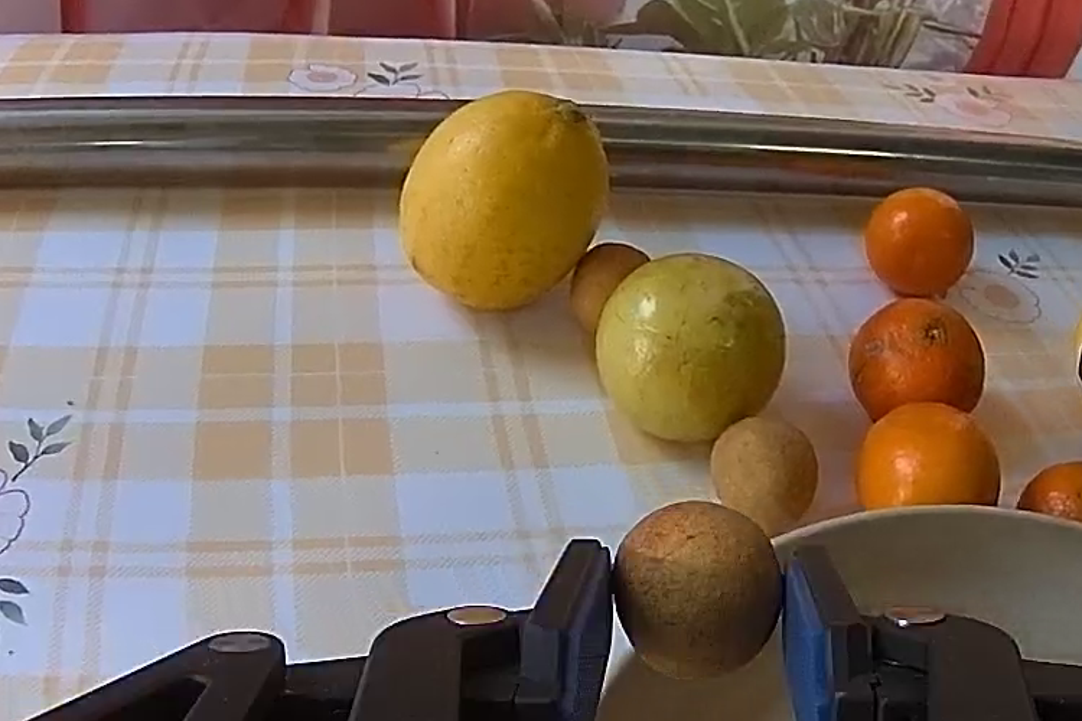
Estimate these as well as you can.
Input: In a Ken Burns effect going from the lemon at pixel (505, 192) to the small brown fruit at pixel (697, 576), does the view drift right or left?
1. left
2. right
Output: 2
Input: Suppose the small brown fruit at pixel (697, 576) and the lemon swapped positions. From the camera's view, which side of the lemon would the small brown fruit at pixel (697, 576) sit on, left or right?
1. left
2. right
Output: 1
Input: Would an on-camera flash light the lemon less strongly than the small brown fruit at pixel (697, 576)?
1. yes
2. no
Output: 1
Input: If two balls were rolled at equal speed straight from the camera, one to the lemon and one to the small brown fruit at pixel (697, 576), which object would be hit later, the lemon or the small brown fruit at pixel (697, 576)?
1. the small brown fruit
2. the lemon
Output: 2
